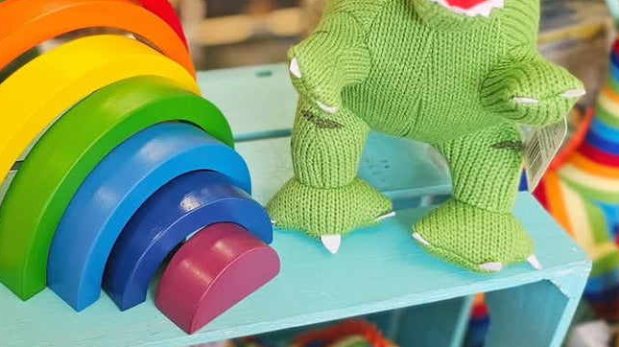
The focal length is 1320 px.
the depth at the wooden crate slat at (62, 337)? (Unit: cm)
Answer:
around 79.0 cm
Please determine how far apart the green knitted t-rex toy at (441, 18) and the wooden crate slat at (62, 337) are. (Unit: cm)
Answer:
around 29.2 cm
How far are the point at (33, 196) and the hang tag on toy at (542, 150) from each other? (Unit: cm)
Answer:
around 32.0 cm
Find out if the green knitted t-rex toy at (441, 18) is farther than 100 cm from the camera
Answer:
no
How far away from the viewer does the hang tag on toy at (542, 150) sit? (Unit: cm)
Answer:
around 83.6 cm
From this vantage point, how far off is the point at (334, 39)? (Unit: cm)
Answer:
around 79.5 cm
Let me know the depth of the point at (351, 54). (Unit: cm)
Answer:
around 79.4 cm
